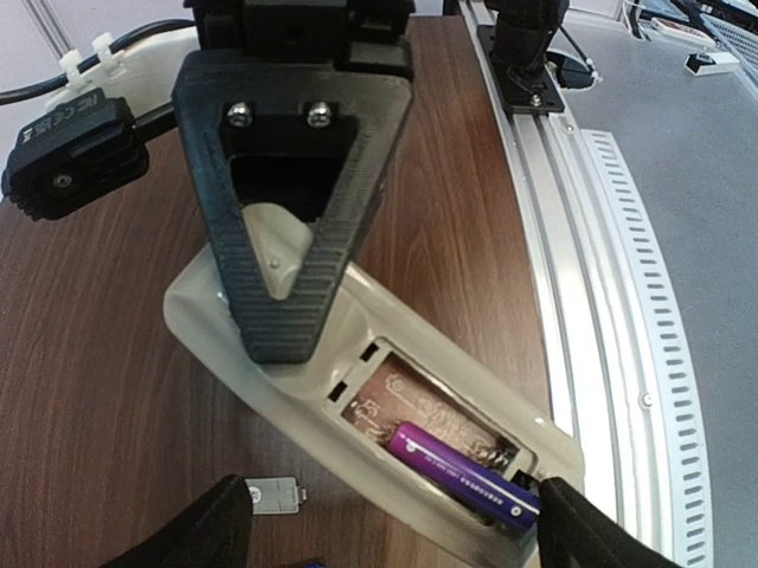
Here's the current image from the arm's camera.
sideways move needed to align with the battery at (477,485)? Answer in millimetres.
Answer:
21 mm to the right
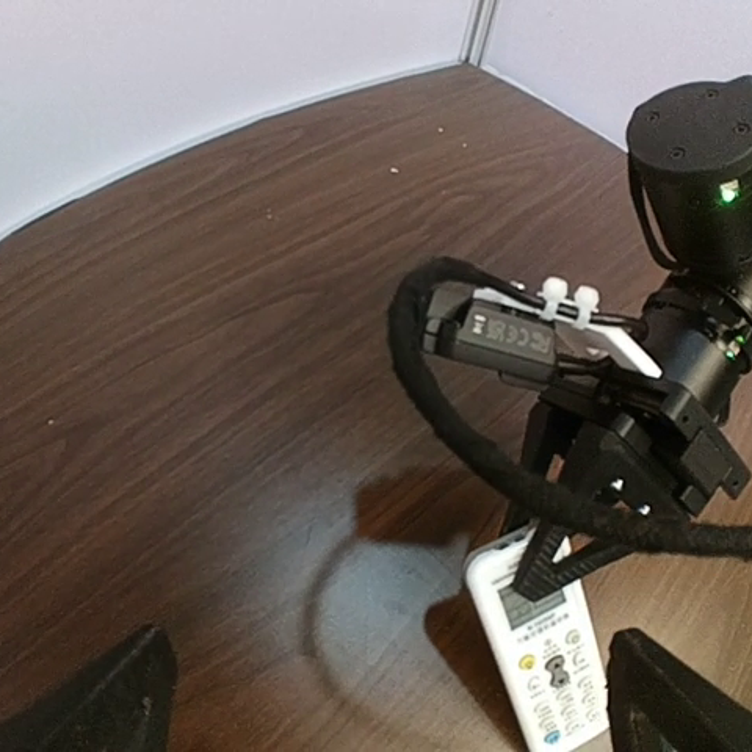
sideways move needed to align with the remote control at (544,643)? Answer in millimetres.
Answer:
72 mm to the right
